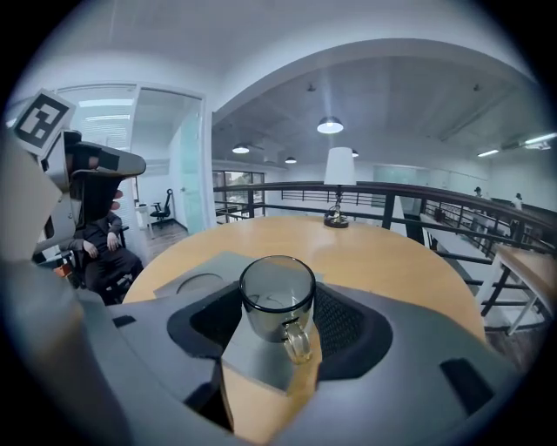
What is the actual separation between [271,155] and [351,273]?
495.3 cm

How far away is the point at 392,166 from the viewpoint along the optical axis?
13.766 feet

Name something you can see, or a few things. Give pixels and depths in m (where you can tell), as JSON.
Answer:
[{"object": "clear glass cup", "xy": [276, 300]}, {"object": "grey tray", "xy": [204, 274], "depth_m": 0.211}, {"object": "small lamp", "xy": [338, 181], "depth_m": 0.543}]

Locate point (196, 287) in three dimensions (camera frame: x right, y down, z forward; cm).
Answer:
(-13.5, 10.9, 18.2)

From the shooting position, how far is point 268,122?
145.94 inches

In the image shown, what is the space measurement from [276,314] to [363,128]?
583.3 cm

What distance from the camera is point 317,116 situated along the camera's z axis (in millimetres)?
3299

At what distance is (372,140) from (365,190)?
16.578 ft

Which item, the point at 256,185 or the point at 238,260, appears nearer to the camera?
the point at 238,260

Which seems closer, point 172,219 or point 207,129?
point 207,129

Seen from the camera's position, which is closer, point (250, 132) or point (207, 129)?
point (207, 129)

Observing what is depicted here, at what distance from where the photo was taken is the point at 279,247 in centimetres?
42.9

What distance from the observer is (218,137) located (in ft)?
12.445

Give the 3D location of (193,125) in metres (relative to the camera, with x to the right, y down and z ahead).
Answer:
(-1.213, -1.367, 1.441)

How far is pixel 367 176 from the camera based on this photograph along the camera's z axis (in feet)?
15.682

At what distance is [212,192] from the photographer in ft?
5.646

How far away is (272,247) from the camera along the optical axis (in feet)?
1.410

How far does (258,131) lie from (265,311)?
5.457 metres
